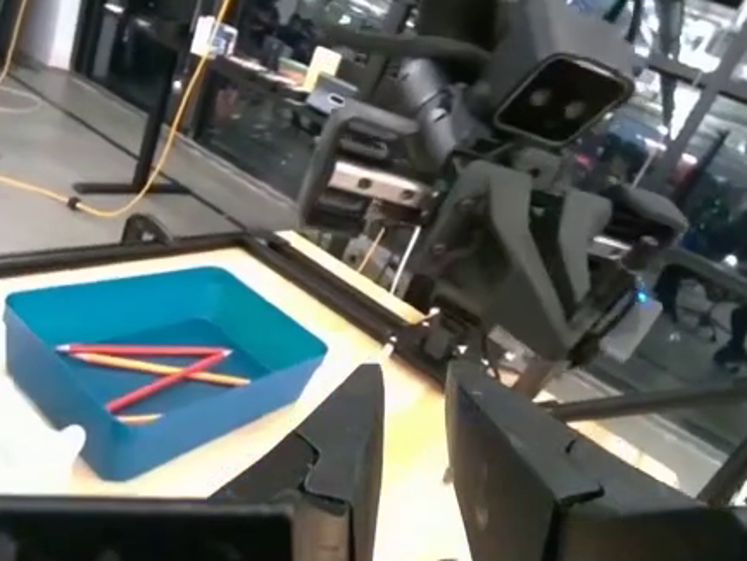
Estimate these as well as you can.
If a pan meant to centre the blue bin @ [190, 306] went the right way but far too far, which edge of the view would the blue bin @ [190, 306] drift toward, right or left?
right
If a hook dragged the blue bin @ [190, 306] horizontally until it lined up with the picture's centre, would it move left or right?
right
